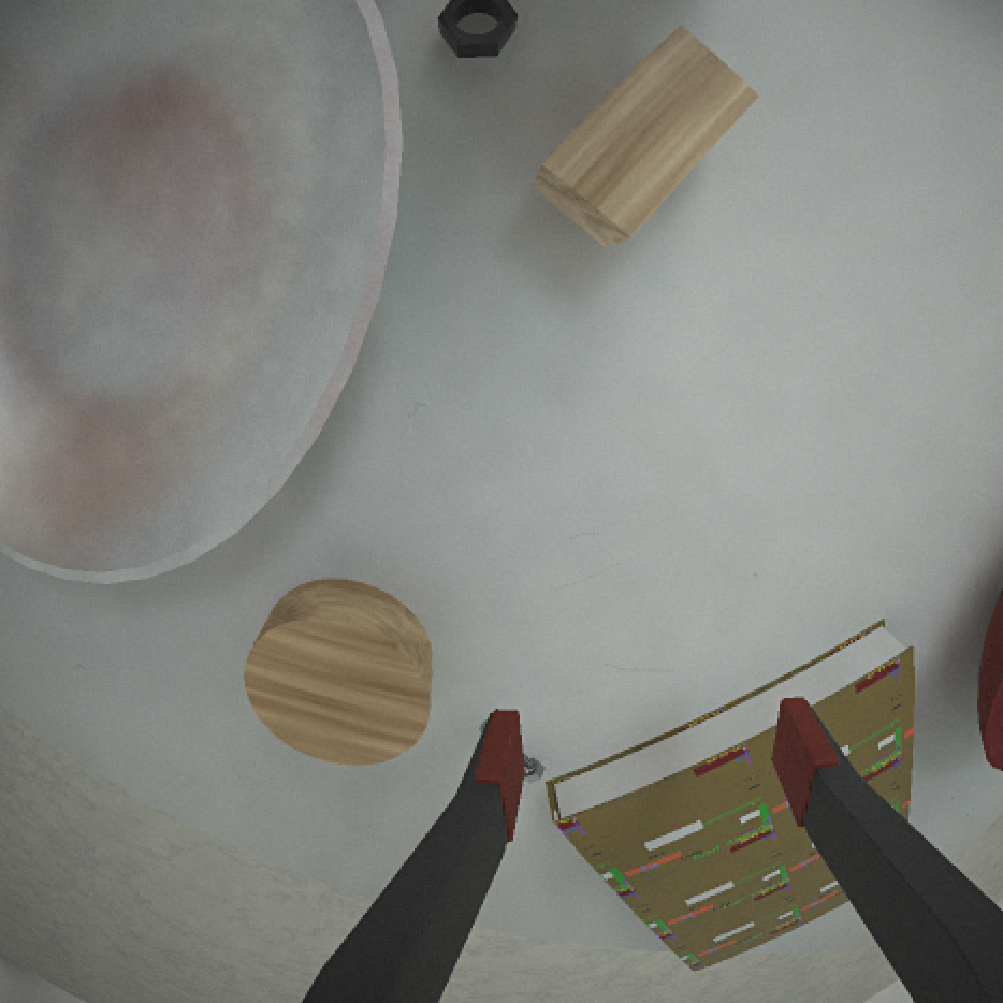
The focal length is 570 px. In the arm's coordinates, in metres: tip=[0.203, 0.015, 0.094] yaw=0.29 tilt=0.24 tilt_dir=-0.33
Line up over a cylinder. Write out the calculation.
Cylinder: pixel (342, 673)
Going straight down, the gripper lands at: (609, 634)
Error right in the image ~ -0.074 m
Error up in the image ~ 0.012 m (measured parallel to the ground, though from here the point appears below the landing spot)
Image right, in the arm's axes = (cos(yaw), sin(yaw)) = (cos(0.29), sin(0.29)) = (0.958, 0.286)
Image up, in the arm's axes = (-sin(yaw), cos(yaw)) = (-0.286, 0.958)
Move = error right * image right + error up * image up = -0.074 * (0.958, 0.286) + 0.012 * (-0.286, 0.958) = (-0.074, -0.010) m
Target = tip + move = (0.203, 0.015) + (-0.074, -0.010) = (0.129, 0.005) m
Distance to move = sqrt((-0.074)**2 + (-0.010)**2) = 0.075 m
Lined up before the move (within 0.02 m)? 0.075 >= 0.02, so no
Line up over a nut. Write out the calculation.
Nut: pixel (469, 7)
Going straight down, the gripper lands at: (609, 634)
Error right in the image ~ -0.029 m
Error up in the image ~ 0.172 m
Image right, in the arm's axes = (cos(yaw), sin(yaw)) = (cos(0.29), sin(0.29)) = (0.958, 0.286)
Image up, in the arm's axes = (-sin(yaw), cos(yaw)) = (-0.286, 0.958)
Move = error right * image right + error up * image up = -0.029 * (0.958, 0.286) + 0.172 * (-0.286, 0.958) = (-0.077, 0.156) m
Target = tip + move = (0.203, 0.015) + (-0.077, 0.156) = (0.126, 0.171) m
Distance to move = sqrt((-0.077)**2 + 0.156**2) = 0.174 m
Lined up before the move (within 0.02 m)? 0.174 >= 0.02, so no
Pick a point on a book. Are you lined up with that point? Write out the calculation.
Book: pixel (727, 808)
Going straight down, the gripper lands at: (609, 634)
Error right in the image ~ 0.039 m
Error up in the image ~ -0.074 m
Image right, in the arm's axes = (cos(yaw), sin(yaw)) = (cos(0.29), sin(0.29)) = (0.958, 0.286)
Image up, in the arm's axes = (-sin(yaw), cos(yaw)) = (-0.286, 0.958)
Move = error right * image right + error up * image up = 0.039 * (0.958, 0.286) + (-0.074) * (-0.286, 0.958) = (0.059, -0.060) m
Target = tip + move = (0.203, 0.015) + (0.059, -0.060) = (0.262, -0.045) m
Distance to move = sqrt(0.059**2 + (-0.060)**2) = 0.084 m
Lined up (within 0.02 m)? 0.084 >= 0.02, so no
